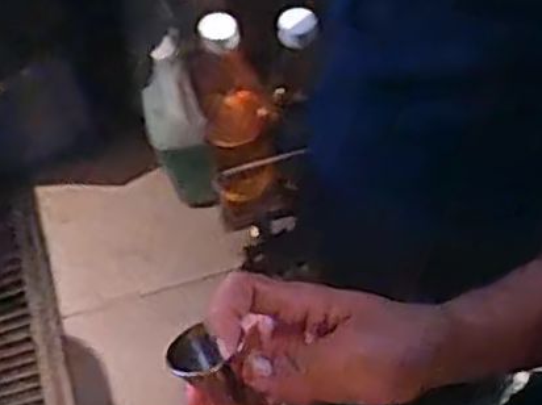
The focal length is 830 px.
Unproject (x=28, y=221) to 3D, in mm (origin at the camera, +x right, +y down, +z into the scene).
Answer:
(-485, 39, 1669)

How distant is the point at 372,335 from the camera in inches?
17.72

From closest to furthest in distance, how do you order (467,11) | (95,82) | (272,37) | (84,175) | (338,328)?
(338,328)
(467,11)
(272,37)
(95,82)
(84,175)

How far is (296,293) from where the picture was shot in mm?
454

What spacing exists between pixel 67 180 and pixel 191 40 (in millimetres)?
863

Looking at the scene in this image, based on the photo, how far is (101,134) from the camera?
1.633 meters

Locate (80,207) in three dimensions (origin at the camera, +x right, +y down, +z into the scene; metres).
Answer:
(-0.384, 0.010, 1.685)

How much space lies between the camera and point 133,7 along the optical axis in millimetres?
1400

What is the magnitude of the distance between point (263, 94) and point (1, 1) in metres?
0.582

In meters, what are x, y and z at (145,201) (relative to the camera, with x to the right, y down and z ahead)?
(-0.258, -0.001, 1.711)

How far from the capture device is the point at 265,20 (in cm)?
85.7

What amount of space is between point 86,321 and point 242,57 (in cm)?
84.6

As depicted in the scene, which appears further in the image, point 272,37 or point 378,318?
point 272,37

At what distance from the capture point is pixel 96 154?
1.661 metres

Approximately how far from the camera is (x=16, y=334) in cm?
158.7

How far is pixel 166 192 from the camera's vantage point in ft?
5.609

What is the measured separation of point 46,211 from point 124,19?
1.507ft

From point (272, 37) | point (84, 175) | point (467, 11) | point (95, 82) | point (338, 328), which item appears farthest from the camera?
point (84, 175)

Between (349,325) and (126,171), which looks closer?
(349,325)

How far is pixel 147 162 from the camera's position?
1.694m

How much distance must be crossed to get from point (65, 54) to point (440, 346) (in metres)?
1.136

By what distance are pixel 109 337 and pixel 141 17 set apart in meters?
0.577

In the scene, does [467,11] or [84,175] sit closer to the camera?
[467,11]
